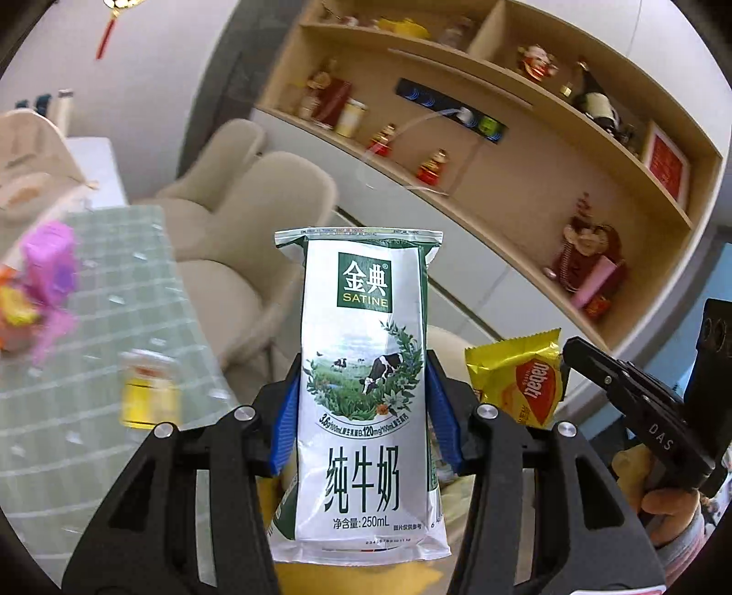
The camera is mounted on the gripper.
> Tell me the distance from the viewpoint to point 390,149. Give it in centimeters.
104.1 cm
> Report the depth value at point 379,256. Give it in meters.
0.123 m
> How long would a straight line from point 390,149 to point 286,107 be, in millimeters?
542 mm
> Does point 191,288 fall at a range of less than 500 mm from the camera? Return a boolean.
false
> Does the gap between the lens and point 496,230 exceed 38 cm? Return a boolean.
true
